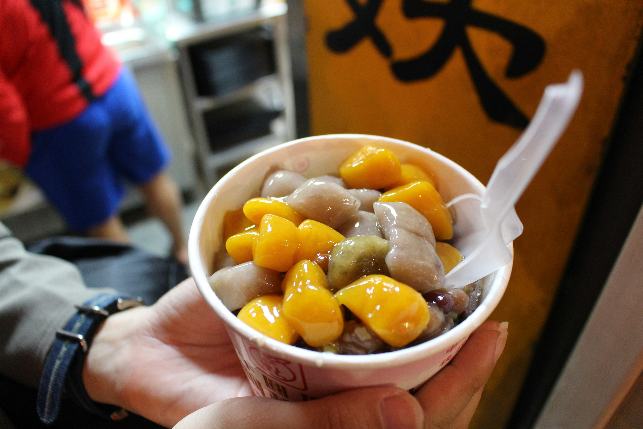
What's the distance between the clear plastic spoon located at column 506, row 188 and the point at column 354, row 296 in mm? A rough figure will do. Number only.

68

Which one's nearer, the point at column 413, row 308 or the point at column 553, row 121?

point at column 553, row 121

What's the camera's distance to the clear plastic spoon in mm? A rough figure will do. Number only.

179

